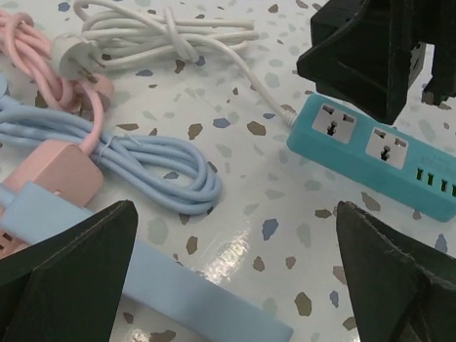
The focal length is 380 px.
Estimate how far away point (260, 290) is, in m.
0.270
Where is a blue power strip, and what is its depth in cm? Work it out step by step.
Pixel: (377, 155)
Edges: (370, 188), (397, 131)
Apparent size = sqrt((397 - 370)^2 + (188 - 131)^2) = 63 px
Actual size: about 5.7 cm
Depth = focal length * actual size / apparent size = 380 * 5.7 / 63 = 34.4 cm
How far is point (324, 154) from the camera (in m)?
0.327
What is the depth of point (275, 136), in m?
0.351
